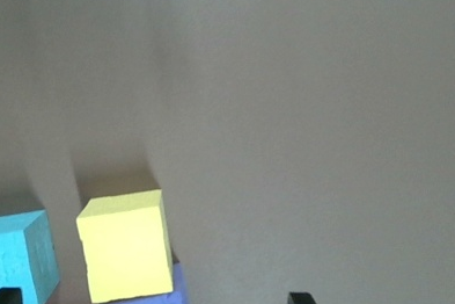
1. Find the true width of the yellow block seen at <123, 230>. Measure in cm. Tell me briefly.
Roughly 5.8 cm.
